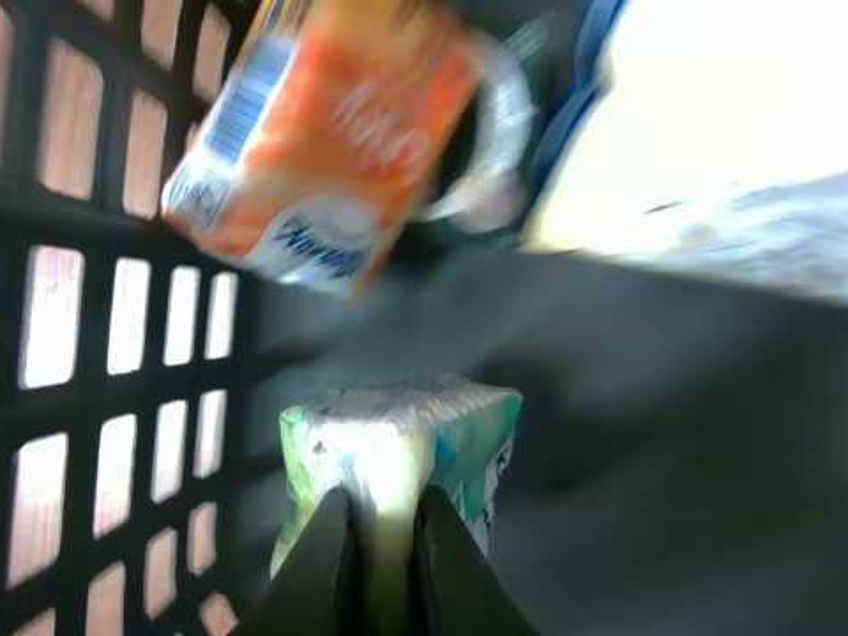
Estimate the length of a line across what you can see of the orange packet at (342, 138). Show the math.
Physical size ≈ 5.4 cm
Edge pixels: (229, 78), (424, 182)
Size in the image = √((424 - 229)² + (182 - 78)²) = 221 px
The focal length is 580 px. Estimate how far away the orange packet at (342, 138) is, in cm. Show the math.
Distance from the camera = focal length · physical size / size in the image = 580 · 5.4 / 221 = 14.2 cm
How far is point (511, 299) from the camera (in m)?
0.189
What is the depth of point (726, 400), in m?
0.184
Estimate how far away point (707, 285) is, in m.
0.183
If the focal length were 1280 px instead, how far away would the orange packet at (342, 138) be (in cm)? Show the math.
Distance from the camera = focal length · physical size / size in the image = 1280 · 5.4 / 221 = 31.3 cm
